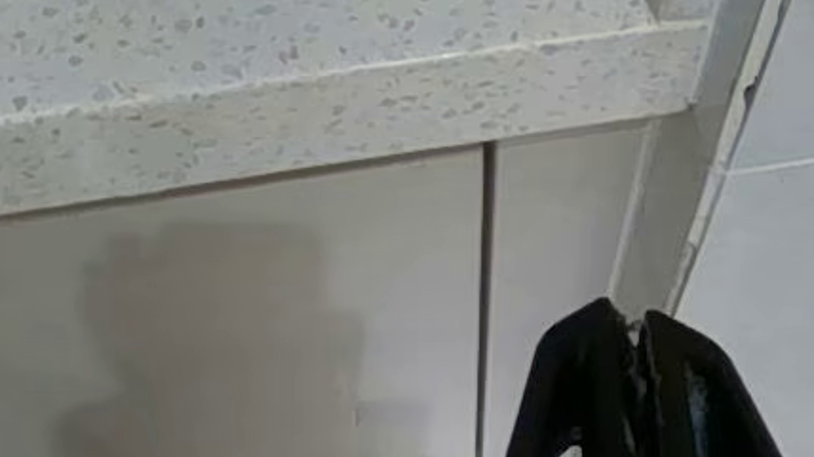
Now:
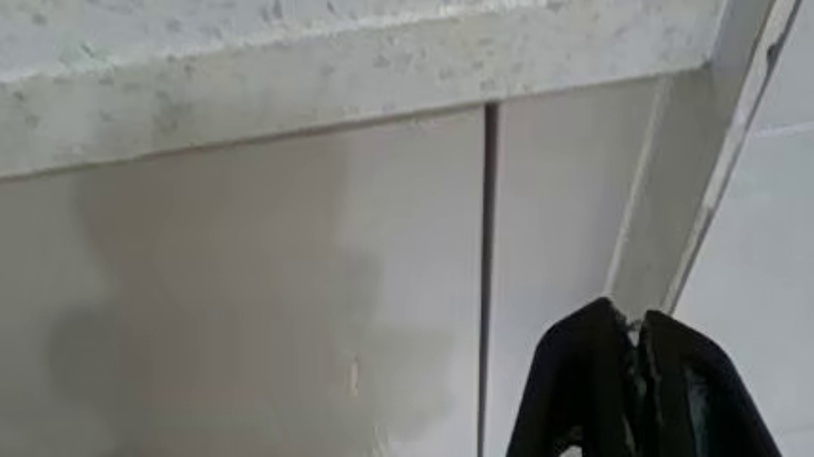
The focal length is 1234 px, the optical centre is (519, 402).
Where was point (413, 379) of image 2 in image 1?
[413, 423]
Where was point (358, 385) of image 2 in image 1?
[360, 428]
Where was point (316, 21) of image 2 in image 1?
[330, 62]
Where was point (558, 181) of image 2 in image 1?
[552, 223]
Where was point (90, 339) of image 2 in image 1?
[104, 377]
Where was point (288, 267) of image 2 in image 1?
[295, 306]
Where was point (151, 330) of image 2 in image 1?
[163, 368]
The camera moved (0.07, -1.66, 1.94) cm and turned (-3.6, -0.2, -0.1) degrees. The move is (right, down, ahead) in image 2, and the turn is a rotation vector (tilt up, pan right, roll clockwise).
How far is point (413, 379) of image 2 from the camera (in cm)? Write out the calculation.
In image 1: (413, 423)
Lens distortion: small
Corrected for the turn = (413, 423) rotated by (3.6, 0.2, 0.1) degrees = (417, 345)
Disparity in y = 345 - 379 = -34 px
Pixels from centre = 345 - 402 = -57 px
Depth = (focal length * move down - pixels from centre * move ahead) / disparity = (1234 * (-1.66) - (-57) * 1.94) / (-34) = (-2048.44 - (-110.58)) / (-34) = -1937.86 / (-34) = 57.0 cm
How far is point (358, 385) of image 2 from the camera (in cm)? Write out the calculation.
In image 1: (360, 428)
Lens distortion: small
Corrected for the turn = (360, 428) rotated by (3.6, 0.2, 0.1) degrees = (364, 350)
Disparity in y = 350 - 385 = -35 px
Pixels from centre = 350 - 402 = -52 px
Depth = (focal length * move down - pixels from centre * move ahead) / disparity = (1234 * (-1.66) - (-52) * 1.94) / (-35) = (-2048.44 - (-100.88)) / (-35) = -1947.56 / (-35) = 55.6 cm
